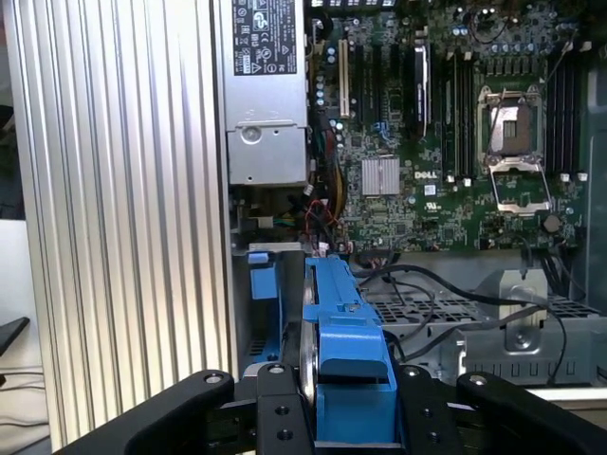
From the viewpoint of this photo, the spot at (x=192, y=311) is 49.4 centimeters away.
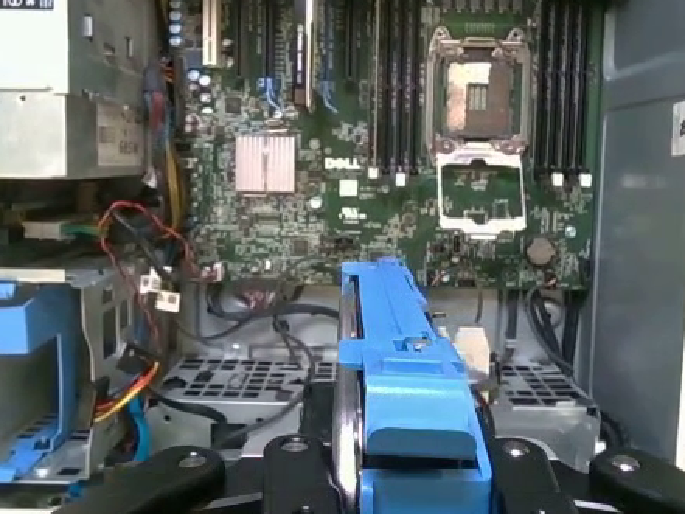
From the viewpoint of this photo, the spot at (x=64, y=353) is 38.5 centimeters away.
